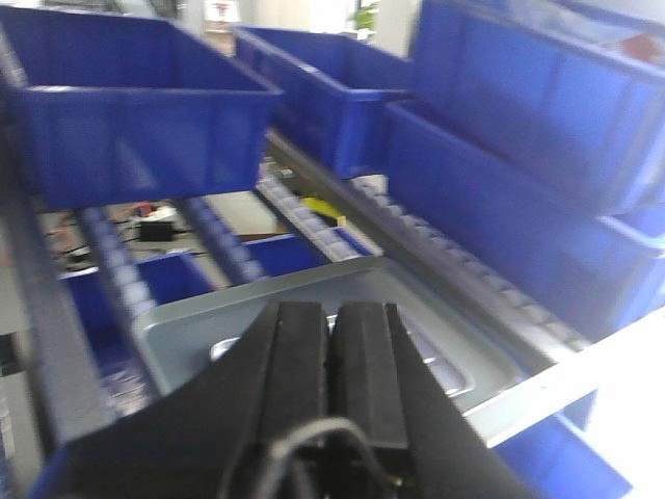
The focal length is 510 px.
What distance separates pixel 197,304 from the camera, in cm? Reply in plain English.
About 55.9 centimetres.
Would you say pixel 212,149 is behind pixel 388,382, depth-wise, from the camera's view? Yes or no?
Yes.
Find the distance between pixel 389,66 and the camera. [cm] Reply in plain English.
Depth: 110.5 centimetres.
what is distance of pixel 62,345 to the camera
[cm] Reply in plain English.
Looks like 47.1 centimetres.
